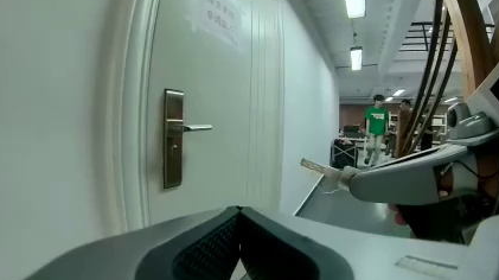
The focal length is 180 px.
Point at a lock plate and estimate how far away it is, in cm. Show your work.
Pixel: (172, 138)
Edge pixels: (173, 188), (175, 90)
Size in the image = sqrt((175 - 173)^2 + (188 - 90)^2) = 98 px
True size: about 32.5 cm
Distance from the camera = focal length * true size / size in the image = 180 * 32.5 / 98 = 59.7 cm
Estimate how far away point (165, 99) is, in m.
0.536
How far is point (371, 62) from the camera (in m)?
3.435
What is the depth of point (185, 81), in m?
0.601
